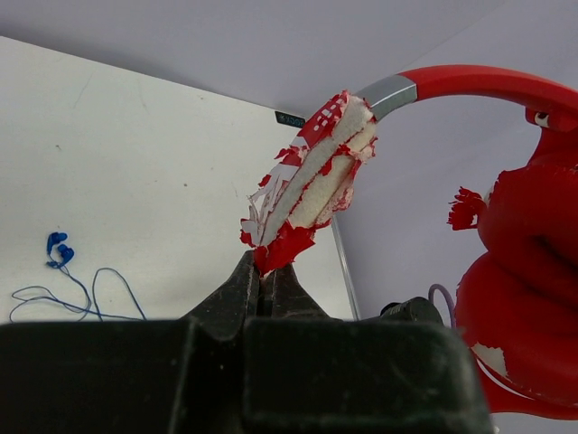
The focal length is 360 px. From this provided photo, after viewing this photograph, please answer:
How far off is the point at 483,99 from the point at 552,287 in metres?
0.686

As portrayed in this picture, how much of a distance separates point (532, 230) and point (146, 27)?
0.611 meters

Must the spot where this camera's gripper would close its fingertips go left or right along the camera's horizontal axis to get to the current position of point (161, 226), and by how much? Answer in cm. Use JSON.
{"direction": "left", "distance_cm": 19.9}

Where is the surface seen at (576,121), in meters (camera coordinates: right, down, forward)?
(0.107, -0.036, 0.127)

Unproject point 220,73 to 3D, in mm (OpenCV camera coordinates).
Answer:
(-124, -296, 712)

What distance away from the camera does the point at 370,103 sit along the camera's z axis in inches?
4.15

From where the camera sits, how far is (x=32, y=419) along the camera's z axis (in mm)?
29

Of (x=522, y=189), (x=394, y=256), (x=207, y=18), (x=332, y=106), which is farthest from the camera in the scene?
(x=394, y=256)

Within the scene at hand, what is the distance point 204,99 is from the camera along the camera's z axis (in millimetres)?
737

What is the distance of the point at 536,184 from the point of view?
0.131 meters

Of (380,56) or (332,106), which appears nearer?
(332,106)

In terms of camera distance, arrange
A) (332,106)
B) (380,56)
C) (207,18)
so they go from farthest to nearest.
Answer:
(380,56)
(207,18)
(332,106)

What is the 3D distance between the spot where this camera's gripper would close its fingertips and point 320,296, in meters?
0.674

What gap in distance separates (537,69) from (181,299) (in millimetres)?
757

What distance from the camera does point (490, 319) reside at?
0.158 meters

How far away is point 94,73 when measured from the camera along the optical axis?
0.593 meters

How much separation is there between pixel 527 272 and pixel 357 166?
0.102 m

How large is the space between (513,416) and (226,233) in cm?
62.2

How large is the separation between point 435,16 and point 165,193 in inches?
24.06

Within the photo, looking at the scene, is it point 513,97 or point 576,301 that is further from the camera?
point 576,301

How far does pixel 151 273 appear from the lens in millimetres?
564

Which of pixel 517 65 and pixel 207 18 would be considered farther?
pixel 517 65

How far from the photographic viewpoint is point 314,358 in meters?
0.032

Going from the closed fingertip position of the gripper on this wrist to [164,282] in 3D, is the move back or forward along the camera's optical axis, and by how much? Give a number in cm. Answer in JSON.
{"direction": "forward", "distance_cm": 42.4}

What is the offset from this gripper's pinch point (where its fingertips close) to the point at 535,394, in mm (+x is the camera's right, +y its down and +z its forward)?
(115, 59, 3)

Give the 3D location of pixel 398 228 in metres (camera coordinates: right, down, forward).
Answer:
(0.277, 0.019, 0.843)

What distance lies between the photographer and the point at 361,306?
36.14 inches
